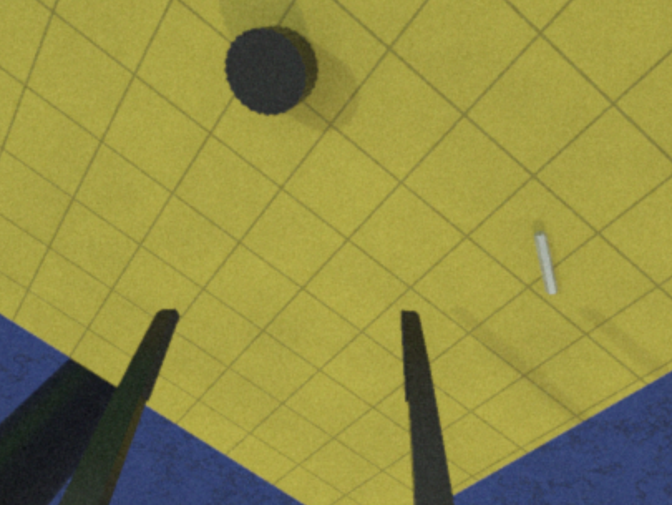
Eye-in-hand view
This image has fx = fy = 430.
measured distance the cap at (x=271, y=68) to point (x=309, y=339) (centimeters) = 15.7
which farther the cap at (x=271, y=68) or point (x=309, y=339) = point (x=309, y=339)
depth diff point (x=541, y=470) - point (x=382, y=19) (centimeters) = 132.0
measured distance point (x=568, y=384) to point (x=121, y=318) (centimeters) = 26.9
point (x=543, y=186) depth from viewpoint (centimeters) = 18.6
straight-line distance point (x=543, y=186) to point (x=274, y=155) (centimeters) = 12.7
